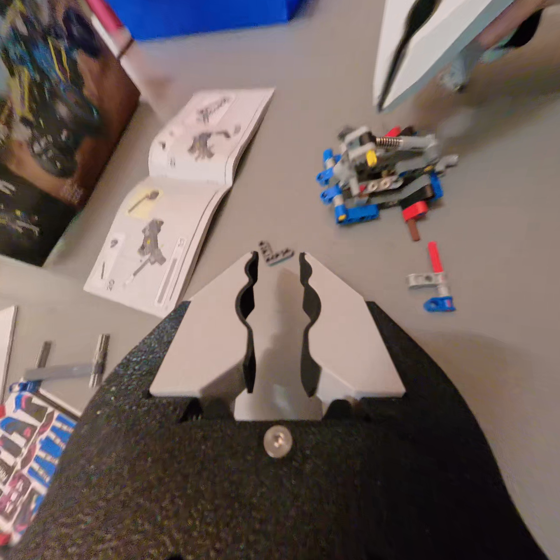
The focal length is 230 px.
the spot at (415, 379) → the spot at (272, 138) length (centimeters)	24.5
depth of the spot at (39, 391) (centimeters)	18.9
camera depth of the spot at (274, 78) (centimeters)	27.1
